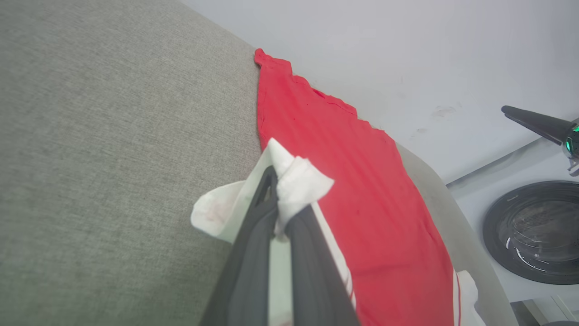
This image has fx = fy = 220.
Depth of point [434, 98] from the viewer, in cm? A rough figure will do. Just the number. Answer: 73
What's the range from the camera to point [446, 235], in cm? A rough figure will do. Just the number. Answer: 39
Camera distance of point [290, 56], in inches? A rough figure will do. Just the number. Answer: 24
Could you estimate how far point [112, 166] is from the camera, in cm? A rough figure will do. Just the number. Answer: 14
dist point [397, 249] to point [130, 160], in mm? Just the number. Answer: 287
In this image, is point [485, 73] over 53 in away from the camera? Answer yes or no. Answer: no
